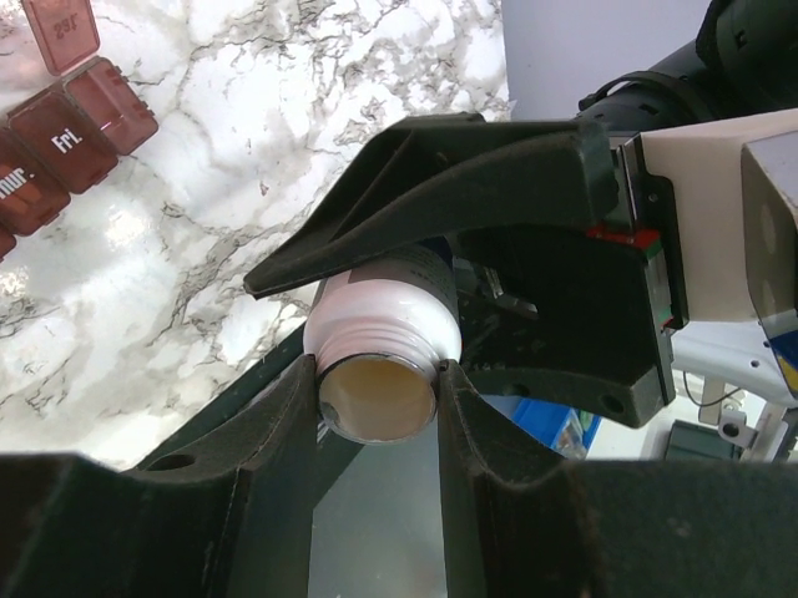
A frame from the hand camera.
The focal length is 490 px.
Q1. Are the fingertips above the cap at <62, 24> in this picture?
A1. no

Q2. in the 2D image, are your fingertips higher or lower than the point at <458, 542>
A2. higher

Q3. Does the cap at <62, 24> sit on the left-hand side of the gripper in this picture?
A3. yes

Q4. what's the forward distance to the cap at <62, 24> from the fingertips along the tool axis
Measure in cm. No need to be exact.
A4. 13

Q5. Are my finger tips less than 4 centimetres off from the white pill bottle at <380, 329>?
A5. yes

